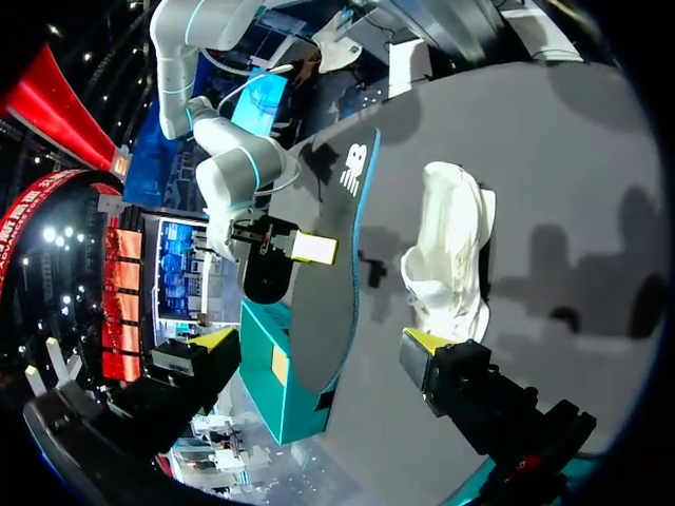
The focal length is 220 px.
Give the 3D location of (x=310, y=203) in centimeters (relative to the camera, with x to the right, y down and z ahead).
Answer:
(-6.0, -14.8, 67.1)

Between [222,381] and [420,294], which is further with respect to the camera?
[420,294]

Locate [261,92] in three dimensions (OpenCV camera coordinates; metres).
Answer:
(-0.856, -1.983, 2.150)

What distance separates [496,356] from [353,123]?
0.617m

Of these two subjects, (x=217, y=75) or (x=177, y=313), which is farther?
(x=177, y=313)

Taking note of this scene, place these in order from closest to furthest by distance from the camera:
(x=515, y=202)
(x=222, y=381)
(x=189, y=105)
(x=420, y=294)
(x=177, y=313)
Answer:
1. (x=222, y=381)
2. (x=420, y=294)
3. (x=515, y=202)
4. (x=189, y=105)
5. (x=177, y=313)

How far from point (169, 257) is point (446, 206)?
6.138 meters

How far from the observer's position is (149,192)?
158.7cm

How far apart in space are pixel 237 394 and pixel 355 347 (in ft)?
13.954

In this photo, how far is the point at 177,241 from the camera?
4.722 metres

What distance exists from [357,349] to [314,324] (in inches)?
11.82

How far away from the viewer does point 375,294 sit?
0.429 m

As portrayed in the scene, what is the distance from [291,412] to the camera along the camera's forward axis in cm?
40.9

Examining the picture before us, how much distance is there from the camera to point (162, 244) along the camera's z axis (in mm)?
4515

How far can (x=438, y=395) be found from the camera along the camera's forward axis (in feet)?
0.209

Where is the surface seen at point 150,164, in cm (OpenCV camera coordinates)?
(-186.5, -90.6, 162.0)

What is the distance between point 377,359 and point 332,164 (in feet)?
1.674

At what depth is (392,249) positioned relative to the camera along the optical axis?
40.9 cm

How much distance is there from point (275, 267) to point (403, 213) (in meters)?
0.253

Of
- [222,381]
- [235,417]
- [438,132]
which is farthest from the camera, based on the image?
[235,417]

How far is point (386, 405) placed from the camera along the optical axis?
0.356 meters

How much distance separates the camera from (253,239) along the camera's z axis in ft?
0.798
